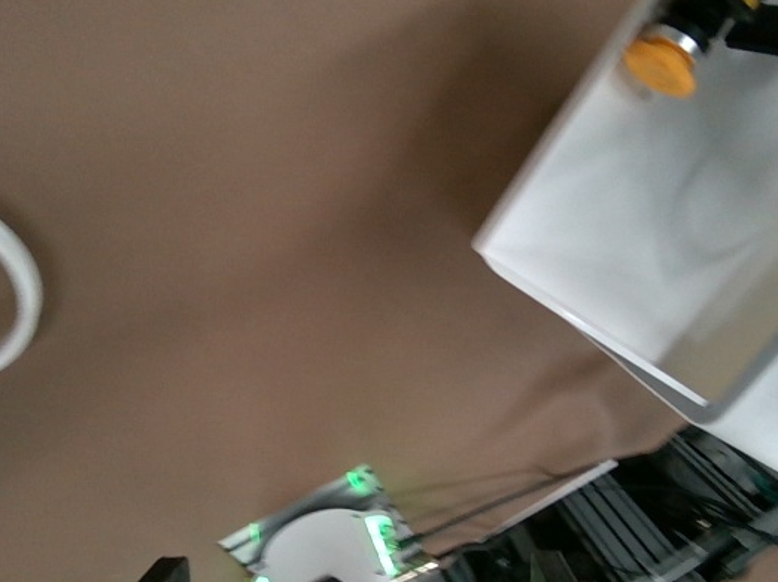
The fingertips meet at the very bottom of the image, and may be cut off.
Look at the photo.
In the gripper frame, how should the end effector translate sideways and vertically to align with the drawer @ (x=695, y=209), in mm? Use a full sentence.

The in-plane displacement from the gripper axis to the drawer @ (x=695, y=209) amounts to 229 mm right and 143 mm up.

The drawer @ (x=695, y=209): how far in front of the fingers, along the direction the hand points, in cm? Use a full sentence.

The approach-axis offset between the TCP and the drawer @ (x=695, y=209) is 27.8 cm.

